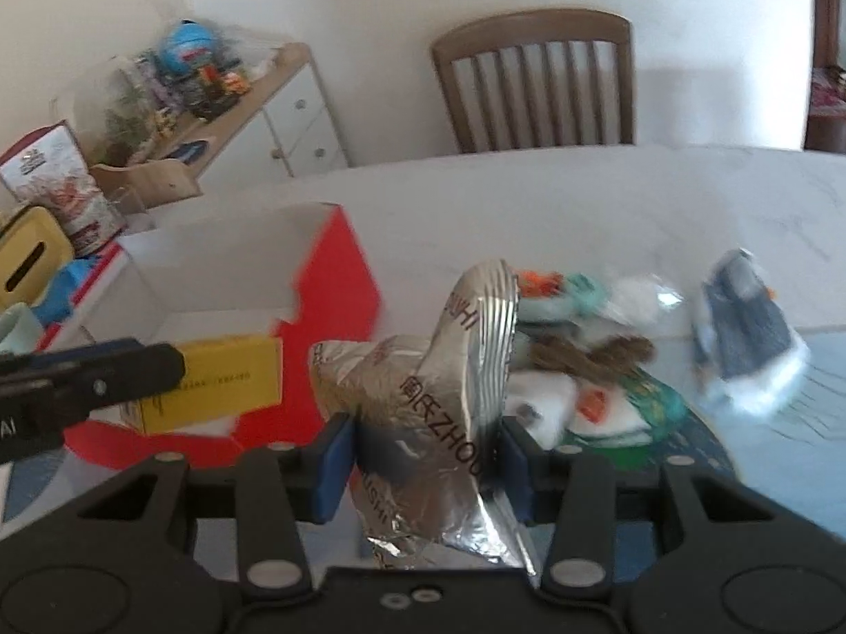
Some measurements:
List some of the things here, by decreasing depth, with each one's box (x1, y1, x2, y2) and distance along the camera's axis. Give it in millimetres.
wooden chair: [432, 8, 634, 153]; 1091 mm
clear plastic bag: [206, 23, 284, 81]; 1068 mm
blue globe: [159, 21, 217, 76]; 1050 mm
clear plastic bag: [51, 57, 161, 168]; 848 mm
wooden chair: [89, 159, 202, 209]; 762 mm
red and white box: [41, 204, 380, 469]; 394 mm
green snack package: [562, 369, 734, 474]; 280 mm

